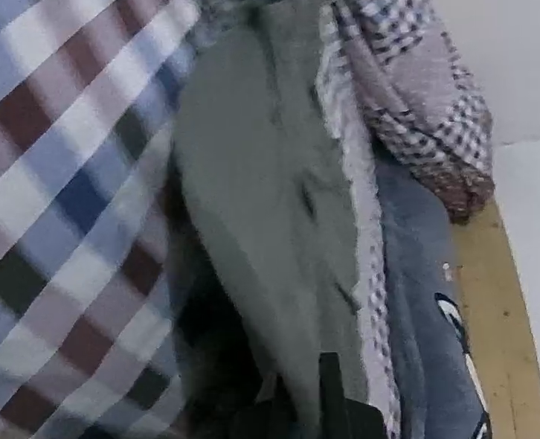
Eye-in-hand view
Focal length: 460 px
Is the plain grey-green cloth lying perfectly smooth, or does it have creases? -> The grey-green cloth has creases in it.
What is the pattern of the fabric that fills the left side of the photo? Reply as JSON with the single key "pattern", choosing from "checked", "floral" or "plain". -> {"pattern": "checked"}
I want to know how far the surface at (522, 210) is from the camera. Answer in m. Tell me briefly. -> Around 1.499 meters.
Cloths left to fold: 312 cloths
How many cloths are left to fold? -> 312 cloths
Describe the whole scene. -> The view is mostly filled with fabric: a large-check cloth in white, blue, dark green and maroon on the left, and a plain grey-green cloth down the middle. To the right are small-check fabric and a blue-grey cloth with a black and white mark. Beyond them are a tan surface and a pale area, and the picture is somewhat blurry.
I'd like the distance from the camera to the surface at (410, 196). Answer in m. Tell me briefly. -> The surface at (410, 196) sits about 1.296 meters away.
Based on this photo, what's the distance between the surface at (384, 30) and the small-check quilt @ (387, 30) in m? Tell me briefly. -> Just about 0.010 meters.
